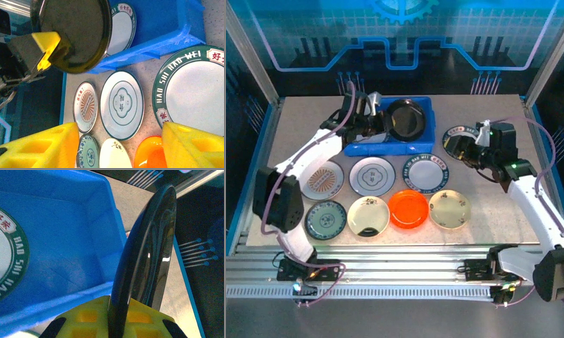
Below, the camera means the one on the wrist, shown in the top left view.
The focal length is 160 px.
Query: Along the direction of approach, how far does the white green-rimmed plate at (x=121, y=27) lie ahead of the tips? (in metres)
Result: Approximately 0.411 m.
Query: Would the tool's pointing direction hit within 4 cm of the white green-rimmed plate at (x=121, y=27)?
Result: Yes
